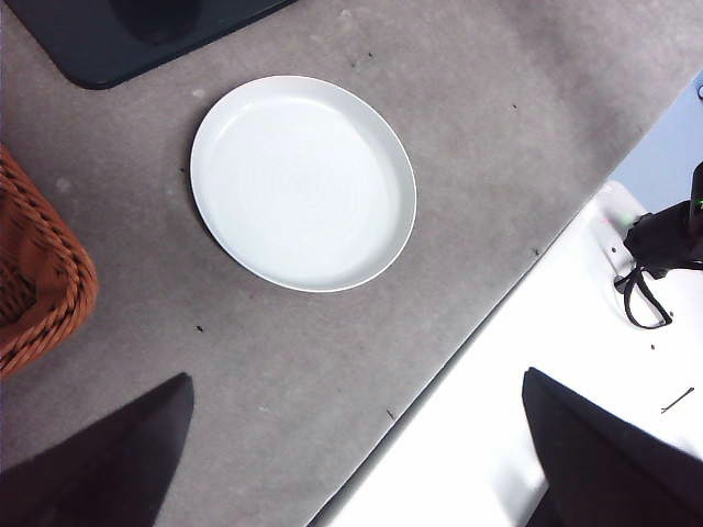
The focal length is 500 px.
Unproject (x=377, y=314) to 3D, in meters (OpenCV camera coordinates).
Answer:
(0.014, 0.042, 0.411)

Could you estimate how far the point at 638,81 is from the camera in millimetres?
626

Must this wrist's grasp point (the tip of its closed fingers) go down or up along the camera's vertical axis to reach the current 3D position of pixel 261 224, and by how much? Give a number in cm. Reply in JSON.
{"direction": "up", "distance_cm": 6.1}

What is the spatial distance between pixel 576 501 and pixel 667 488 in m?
0.029

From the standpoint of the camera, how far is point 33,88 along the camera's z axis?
14.12 inches

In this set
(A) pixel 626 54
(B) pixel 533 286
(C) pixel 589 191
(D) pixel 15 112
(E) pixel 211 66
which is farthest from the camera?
(A) pixel 626 54

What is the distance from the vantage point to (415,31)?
513mm

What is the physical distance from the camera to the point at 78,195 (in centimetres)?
35.1

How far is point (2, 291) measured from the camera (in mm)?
313

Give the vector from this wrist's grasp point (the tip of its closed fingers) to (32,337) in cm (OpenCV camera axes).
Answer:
(-17.4, 0.9, 14.2)

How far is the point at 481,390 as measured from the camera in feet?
1.397

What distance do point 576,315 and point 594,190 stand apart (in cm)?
15.0

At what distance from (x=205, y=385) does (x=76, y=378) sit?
0.080m

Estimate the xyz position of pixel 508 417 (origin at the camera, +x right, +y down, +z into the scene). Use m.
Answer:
(0.127, 0.132, 0.428)

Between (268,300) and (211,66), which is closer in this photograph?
(268,300)

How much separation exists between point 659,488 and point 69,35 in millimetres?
446

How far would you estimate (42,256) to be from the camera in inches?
11.40

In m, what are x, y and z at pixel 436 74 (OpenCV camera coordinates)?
(0.078, -0.193, 0.507)

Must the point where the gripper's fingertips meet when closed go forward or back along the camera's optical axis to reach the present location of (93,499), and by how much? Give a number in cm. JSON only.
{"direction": "back", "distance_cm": 3.9}

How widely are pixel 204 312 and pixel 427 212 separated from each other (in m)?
0.216

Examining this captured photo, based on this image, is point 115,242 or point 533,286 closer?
point 115,242

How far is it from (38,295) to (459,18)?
47.8cm

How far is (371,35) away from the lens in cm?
49.0

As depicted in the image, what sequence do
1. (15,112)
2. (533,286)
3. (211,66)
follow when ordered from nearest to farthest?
(15,112)
(211,66)
(533,286)

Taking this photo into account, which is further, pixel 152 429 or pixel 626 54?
pixel 626 54

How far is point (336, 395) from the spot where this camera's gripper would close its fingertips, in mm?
267

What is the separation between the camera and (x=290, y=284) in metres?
0.379
